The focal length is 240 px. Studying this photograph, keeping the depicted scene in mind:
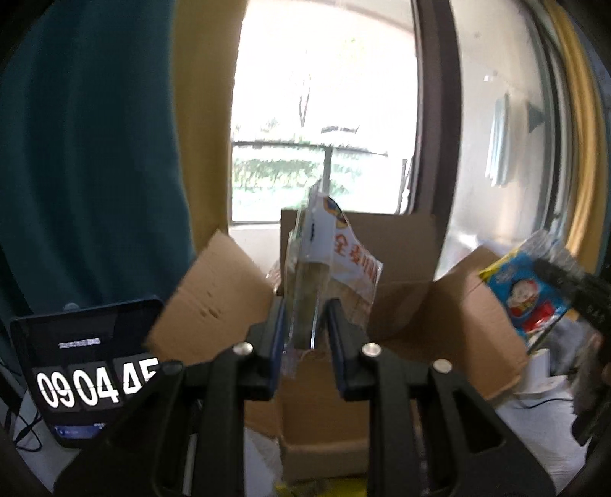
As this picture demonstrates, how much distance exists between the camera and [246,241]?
1.57 m

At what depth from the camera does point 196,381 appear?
2.49 inches

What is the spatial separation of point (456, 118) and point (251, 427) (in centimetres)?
50.0

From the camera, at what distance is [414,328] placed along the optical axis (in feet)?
1.26

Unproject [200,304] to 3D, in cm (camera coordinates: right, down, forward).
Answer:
(-7.7, 4.2, 15.9)

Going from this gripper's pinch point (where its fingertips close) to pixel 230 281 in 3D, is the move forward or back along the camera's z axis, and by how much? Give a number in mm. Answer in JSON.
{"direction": "forward", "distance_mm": 91}

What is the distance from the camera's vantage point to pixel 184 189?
0.552 feet

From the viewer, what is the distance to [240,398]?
6.0 centimetres

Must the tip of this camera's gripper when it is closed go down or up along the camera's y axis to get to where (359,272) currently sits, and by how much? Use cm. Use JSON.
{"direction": "up", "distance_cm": 2.0}

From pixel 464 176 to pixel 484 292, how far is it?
2.19 metres

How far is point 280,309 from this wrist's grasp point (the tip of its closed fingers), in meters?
0.03

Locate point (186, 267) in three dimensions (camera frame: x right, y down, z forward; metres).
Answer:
(-0.105, 0.018, 0.192)

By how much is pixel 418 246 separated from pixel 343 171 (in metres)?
1.53

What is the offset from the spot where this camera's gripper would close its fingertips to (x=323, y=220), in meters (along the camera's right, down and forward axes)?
(0.010, -0.048, -0.018)

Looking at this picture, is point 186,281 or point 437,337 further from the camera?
point 437,337

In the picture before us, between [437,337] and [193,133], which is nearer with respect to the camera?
[193,133]

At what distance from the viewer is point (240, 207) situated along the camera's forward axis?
5.540 feet

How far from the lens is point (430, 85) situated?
0.983 ft

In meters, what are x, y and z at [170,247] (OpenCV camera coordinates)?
(-0.113, 0.000, 0.176)

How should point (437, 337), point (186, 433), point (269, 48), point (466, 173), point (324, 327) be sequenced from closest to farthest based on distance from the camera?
point (186, 433) < point (324, 327) < point (437, 337) < point (269, 48) < point (466, 173)

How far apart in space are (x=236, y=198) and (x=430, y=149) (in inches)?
59.51

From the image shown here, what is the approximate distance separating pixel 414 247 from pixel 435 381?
0.33 m

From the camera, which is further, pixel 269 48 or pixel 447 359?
pixel 269 48

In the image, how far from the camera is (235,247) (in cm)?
27.9

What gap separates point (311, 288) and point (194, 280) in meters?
0.11

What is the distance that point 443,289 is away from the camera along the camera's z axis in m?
0.34

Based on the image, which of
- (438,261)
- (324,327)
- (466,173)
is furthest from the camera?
(466,173)
